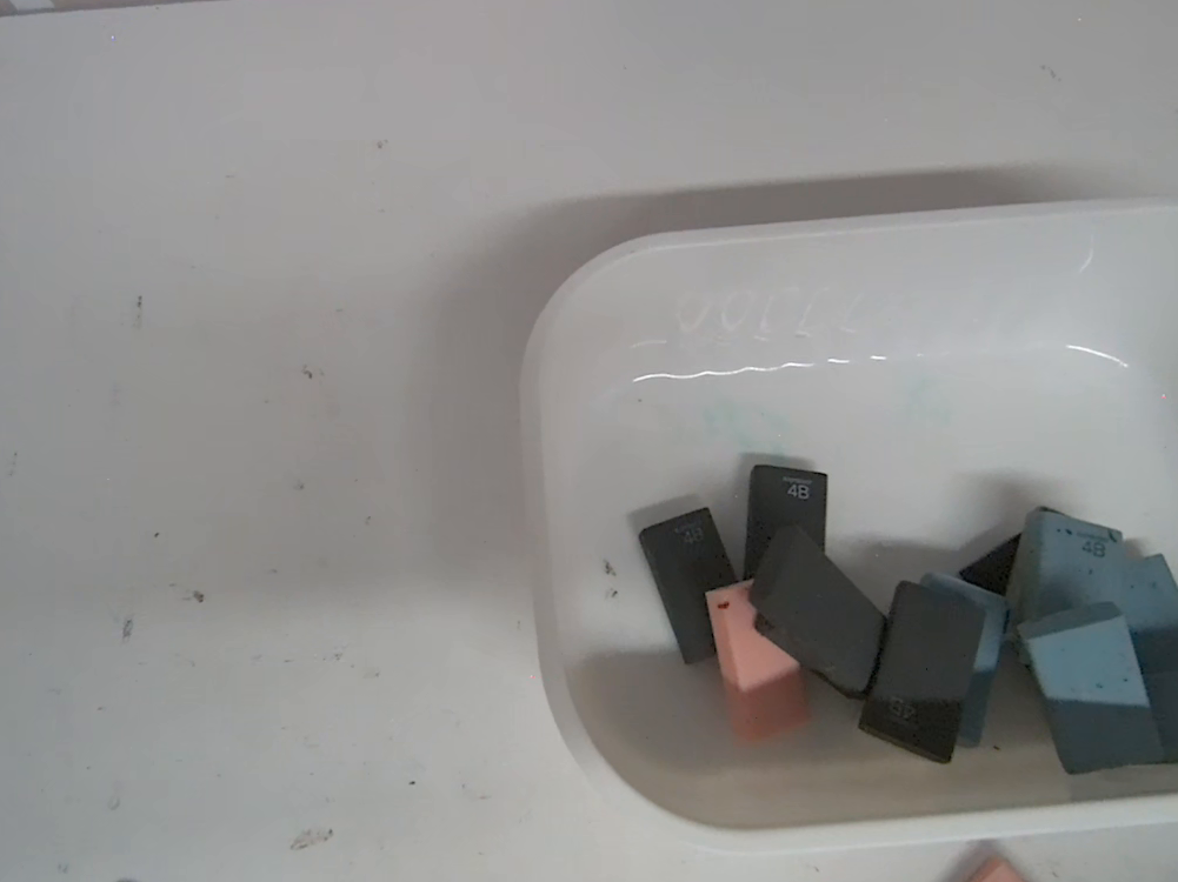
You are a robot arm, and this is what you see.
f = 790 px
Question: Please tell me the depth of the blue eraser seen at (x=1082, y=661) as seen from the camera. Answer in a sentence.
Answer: The depth of the blue eraser seen at (x=1082, y=661) is 0.220 m.

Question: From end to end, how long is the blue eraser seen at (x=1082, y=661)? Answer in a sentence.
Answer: Based on the photo, the length of the blue eraser seen at (x=1082, y=661) is estimated at 0.046 m.

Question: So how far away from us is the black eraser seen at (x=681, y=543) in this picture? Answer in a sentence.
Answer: From the lens, the black eraser seen at (x=681, y=543) is about 0.265 m away.

